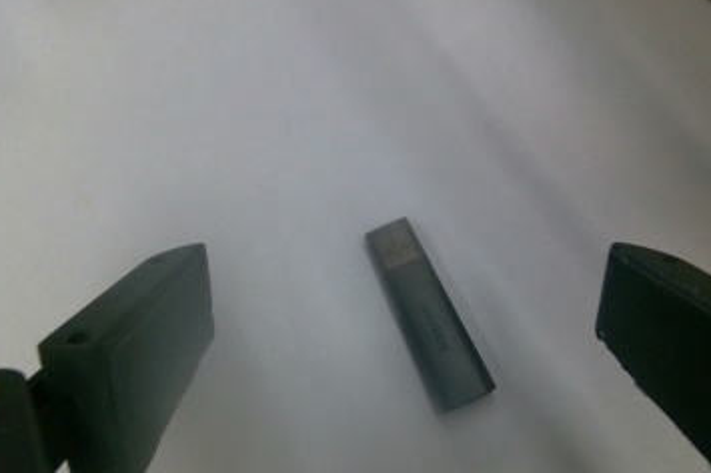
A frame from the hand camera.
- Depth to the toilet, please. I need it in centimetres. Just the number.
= Not visible.
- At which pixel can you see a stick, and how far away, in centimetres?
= column 429, row 313, 13.7 centimeters
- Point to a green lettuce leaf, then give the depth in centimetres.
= No green lettuce leaf in this image.
